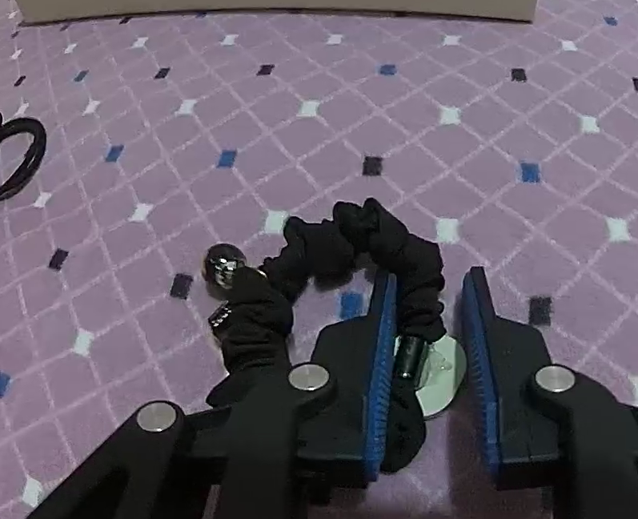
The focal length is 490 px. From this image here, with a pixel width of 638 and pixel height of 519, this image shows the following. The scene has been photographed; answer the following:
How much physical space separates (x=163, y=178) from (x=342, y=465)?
0.435ft

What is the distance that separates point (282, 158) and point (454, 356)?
9.1 centimetres

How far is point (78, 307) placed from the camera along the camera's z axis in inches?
5.85

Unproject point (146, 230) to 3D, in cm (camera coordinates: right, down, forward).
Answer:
(-5.9, -0.8, 16.2)

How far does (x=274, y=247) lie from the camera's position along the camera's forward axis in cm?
14.8

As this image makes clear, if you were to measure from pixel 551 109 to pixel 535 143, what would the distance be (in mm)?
21

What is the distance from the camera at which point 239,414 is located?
77 millimetres

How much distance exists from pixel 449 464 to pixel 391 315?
3.7 centimetres

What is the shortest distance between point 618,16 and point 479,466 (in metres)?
0.21

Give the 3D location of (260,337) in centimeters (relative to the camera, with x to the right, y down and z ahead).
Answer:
(-1.5, 2.0, 12.2)

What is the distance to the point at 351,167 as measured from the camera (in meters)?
0.16

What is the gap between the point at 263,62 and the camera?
0.20m

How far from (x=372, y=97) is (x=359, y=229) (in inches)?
2.94

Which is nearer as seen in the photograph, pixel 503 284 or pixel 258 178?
pixel 503 284

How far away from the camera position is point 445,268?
134 millimetres

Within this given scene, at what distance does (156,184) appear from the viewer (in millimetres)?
173

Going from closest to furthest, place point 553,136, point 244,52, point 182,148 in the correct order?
point 553,136 → point 182,148 → point 244,52

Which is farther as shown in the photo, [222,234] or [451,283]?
[222,234]

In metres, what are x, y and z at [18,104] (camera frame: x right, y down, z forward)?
(-0.165, -0.070, 0.220)

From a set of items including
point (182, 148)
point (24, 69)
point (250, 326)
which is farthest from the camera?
point (24, 69)

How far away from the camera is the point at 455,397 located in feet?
0.37

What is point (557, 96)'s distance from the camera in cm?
16.4
